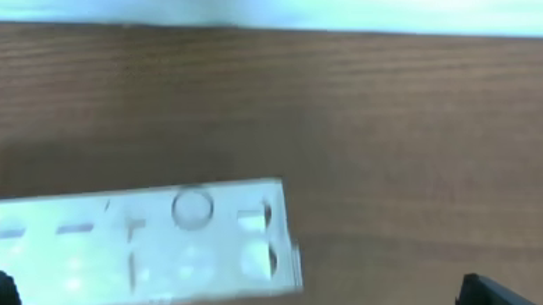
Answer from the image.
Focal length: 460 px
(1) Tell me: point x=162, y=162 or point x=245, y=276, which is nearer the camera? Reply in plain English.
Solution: Should be point x=245, y=276.
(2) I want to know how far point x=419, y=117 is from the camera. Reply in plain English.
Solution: Point x=419, y=117 sits about 35.7 cm away.
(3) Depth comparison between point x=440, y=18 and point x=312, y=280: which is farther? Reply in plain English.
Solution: Probably point x=440, y=18.
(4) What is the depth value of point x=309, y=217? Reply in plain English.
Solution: 32.0 cm or so.
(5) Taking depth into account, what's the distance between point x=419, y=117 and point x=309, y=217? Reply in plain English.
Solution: roughly 11.8 cm
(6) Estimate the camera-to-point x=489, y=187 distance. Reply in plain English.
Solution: Maybe 34.8 cm.
